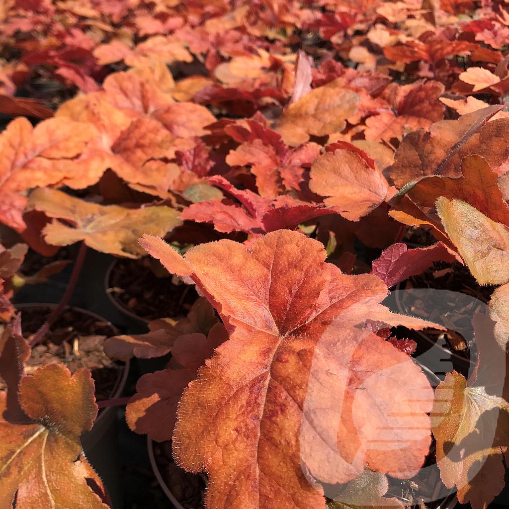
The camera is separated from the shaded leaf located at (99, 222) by 51.3 centimetres.
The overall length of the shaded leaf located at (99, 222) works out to 10.7 centimetres.
